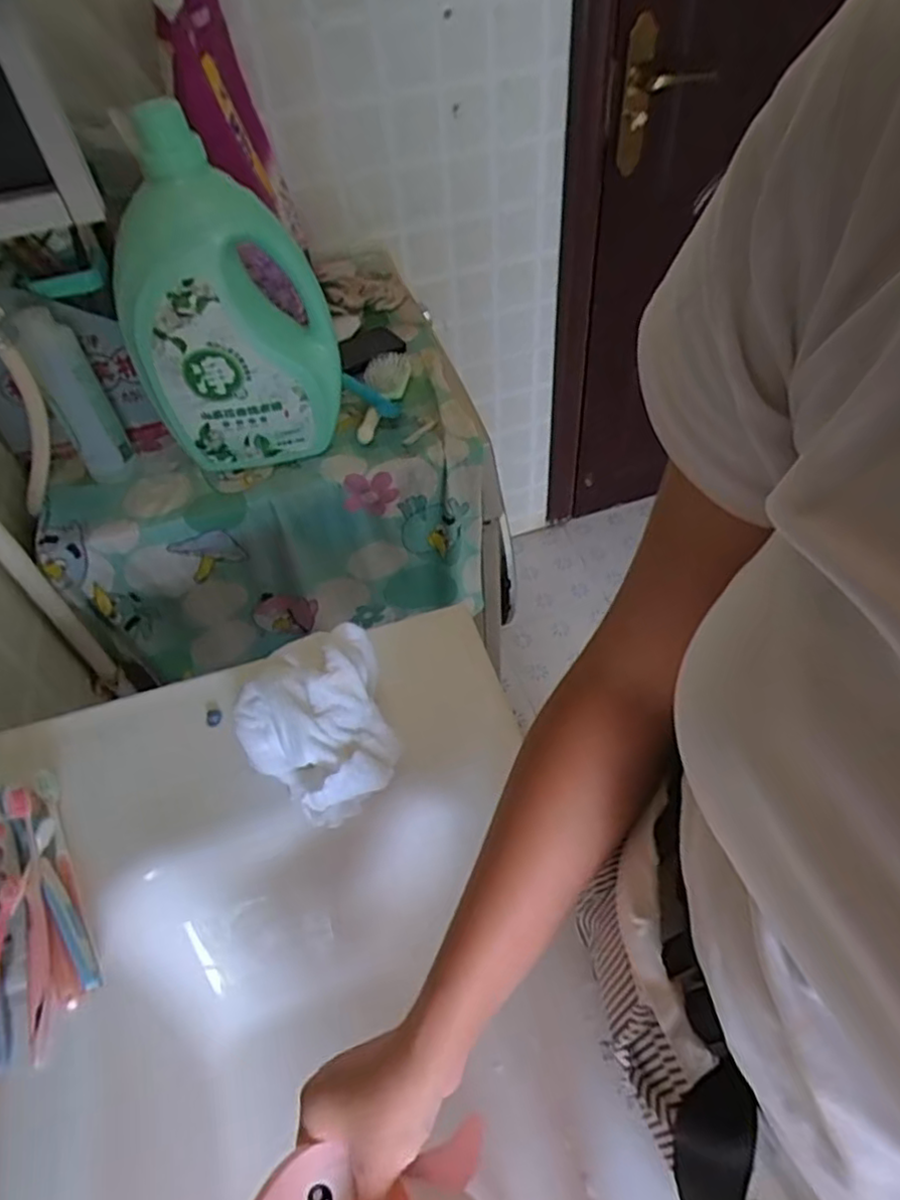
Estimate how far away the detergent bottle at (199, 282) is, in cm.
74.2
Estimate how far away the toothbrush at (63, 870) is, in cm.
52.0
